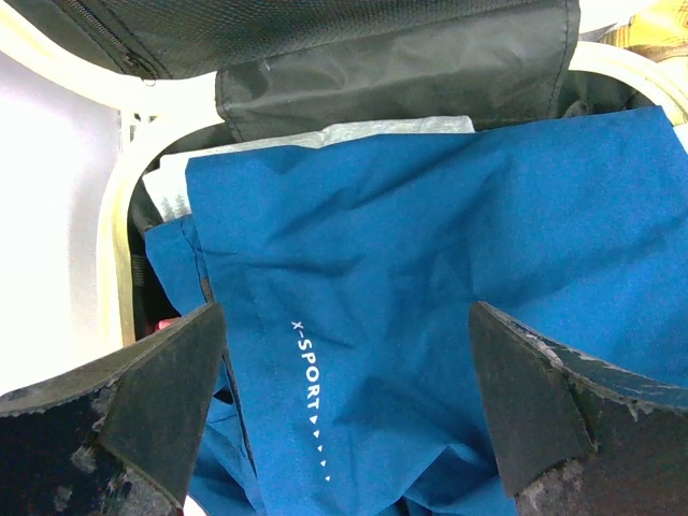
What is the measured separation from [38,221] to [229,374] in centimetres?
22.0

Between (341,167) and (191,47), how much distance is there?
0.138m

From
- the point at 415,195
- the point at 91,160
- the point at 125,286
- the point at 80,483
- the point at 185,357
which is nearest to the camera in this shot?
the point at 80,483

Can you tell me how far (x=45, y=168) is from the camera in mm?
340

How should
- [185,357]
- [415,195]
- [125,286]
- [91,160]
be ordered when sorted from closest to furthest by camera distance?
[185,357] < [415,195] < [125,286] < [91,160]

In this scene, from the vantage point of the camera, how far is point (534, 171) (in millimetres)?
234

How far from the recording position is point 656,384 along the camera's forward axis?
3.12 inches

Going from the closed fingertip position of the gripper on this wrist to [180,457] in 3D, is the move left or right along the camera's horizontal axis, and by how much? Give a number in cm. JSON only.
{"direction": "left", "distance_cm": 4.2}

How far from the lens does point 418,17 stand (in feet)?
0.902

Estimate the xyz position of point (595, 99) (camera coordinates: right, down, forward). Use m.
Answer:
(0.183, -0.118, 0.312)

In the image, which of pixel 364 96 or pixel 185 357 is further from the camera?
pixel 364 96

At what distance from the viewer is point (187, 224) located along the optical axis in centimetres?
27.3

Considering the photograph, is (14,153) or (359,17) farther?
(14,153)

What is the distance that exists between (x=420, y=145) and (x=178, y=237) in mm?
165

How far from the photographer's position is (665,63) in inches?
12.33

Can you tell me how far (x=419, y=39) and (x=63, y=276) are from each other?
1.105 feet

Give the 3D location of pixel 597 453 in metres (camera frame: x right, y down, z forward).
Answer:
(0.042, 0.033, 0.071)

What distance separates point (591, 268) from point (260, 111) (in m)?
0.235

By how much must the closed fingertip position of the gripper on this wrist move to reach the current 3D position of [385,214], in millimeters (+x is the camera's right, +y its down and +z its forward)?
(24, -46, 112)

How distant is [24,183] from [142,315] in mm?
138

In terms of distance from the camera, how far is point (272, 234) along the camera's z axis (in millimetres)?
267

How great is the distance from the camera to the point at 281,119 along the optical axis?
307 millimetres

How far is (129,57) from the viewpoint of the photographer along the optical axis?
28.6 cm

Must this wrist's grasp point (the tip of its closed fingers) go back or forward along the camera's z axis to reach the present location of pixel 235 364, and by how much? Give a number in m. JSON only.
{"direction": "forward", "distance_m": 0.082}

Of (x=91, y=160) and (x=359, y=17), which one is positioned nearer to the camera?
(x=359, y=17)

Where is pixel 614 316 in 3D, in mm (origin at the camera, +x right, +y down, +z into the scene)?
(138, 31, 218)

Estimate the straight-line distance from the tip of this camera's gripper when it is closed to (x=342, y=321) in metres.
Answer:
0.122
